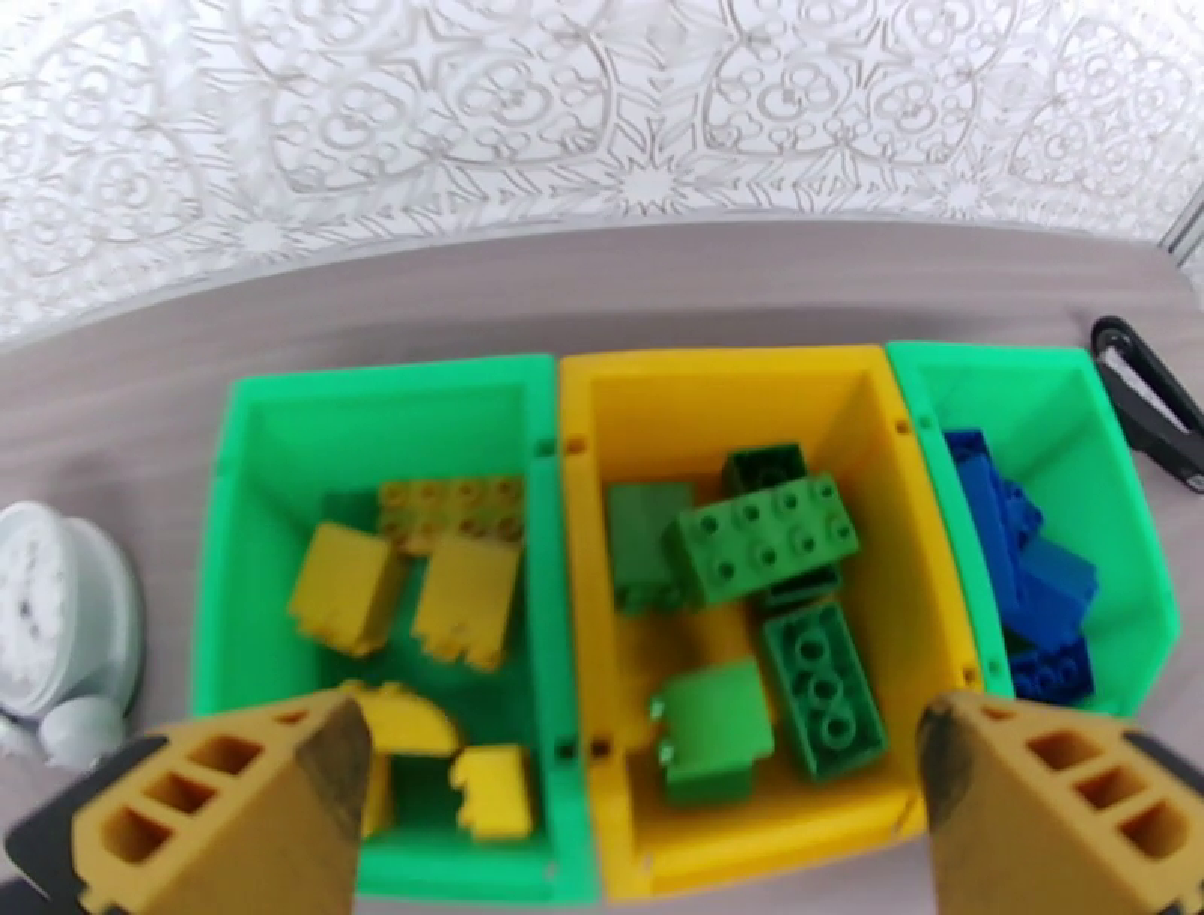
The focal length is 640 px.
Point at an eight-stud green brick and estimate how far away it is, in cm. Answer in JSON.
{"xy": [733, 548], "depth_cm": 20.6}
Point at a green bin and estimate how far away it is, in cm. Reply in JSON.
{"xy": [310, 443], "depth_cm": 21.3}
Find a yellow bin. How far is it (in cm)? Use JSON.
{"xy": [667, 414], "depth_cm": 22.5}
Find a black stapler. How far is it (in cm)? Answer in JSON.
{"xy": [1159, 414], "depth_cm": 29.1}
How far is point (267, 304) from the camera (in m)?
0.30
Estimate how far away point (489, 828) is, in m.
0.17
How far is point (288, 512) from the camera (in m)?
0.21
